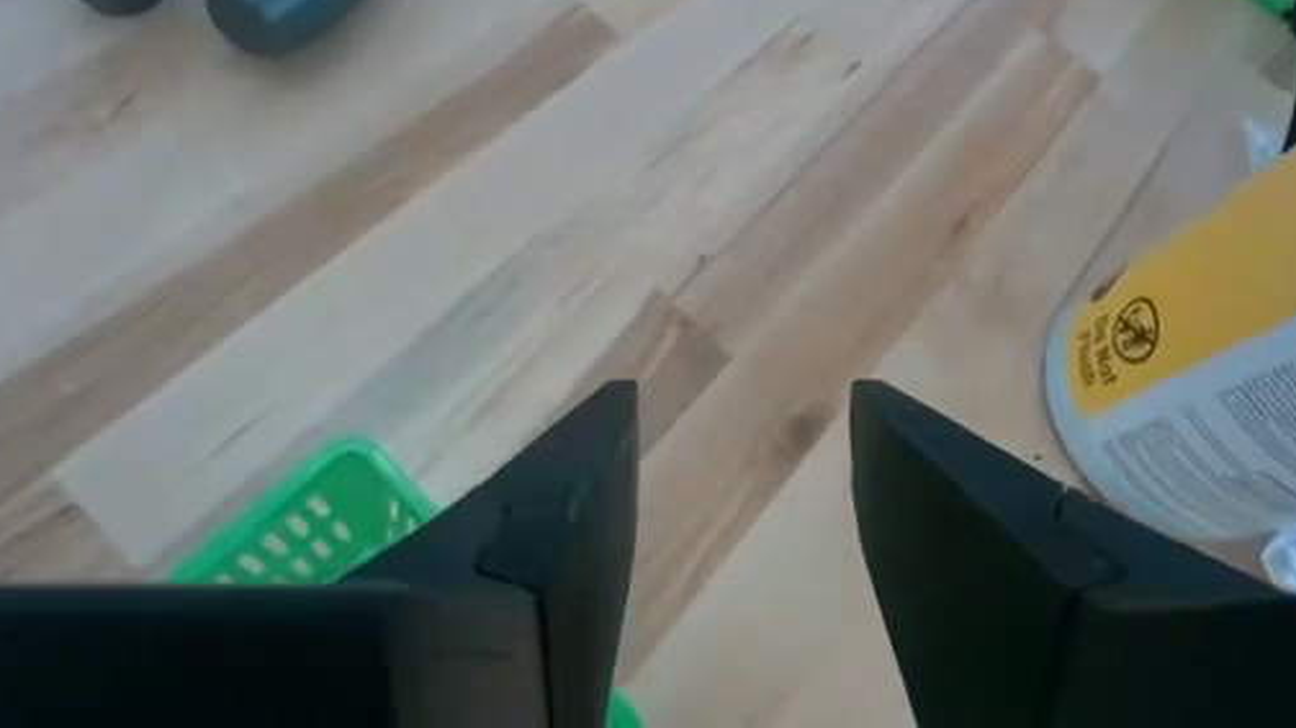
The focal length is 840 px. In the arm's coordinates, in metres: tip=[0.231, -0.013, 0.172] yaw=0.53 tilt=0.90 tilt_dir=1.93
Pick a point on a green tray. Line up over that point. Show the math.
Green tray: pixel (348, 505)
Going straight down, the gripper lands at: (594, 618)
Error right in the picture: about -0.074 m
Error up in the picture: about 0.022 m
Picture right, in the arm's axes = (cos(yaw), sin(yaw)) = (cos(0.53), sin(0.53)) = (0.863, 0.506)
Picture up, in the arm's axes = (-sin(yaw), cos(yaw)) = (-0.506, 0.863)
Move = error right * picture right + error up * picture up = -0.074 * (0.863, 0.506) + 0.022 * (-0.506, 0.863) = (-0.075, -0.018) m
New position = tip + move = (0.231, -0.013) + (-0.075, -0.018) = (0.156, -0.031) m
Distance to move = sqrt((-0.075)^2 + (-0.018)^2) = 0.077 m
Lined up already (within 0.02 m)? 0.077 >= 0.02, so no
